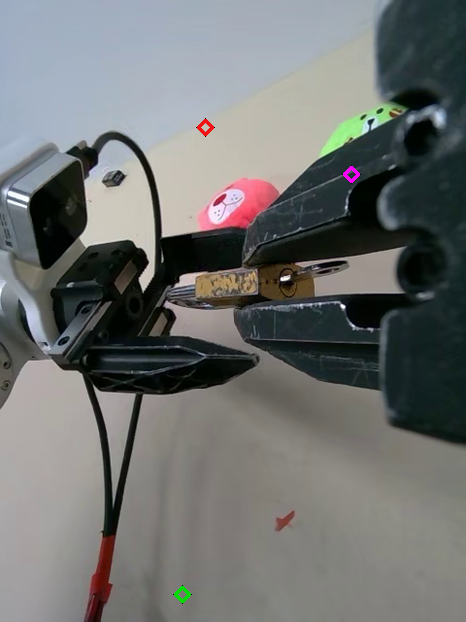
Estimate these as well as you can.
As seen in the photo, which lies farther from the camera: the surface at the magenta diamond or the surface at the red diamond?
The surface at the red diamond
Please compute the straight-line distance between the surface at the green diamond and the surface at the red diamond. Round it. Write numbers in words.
Sixty-two centimetres
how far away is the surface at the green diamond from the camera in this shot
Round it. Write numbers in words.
Twenty-four centimetres
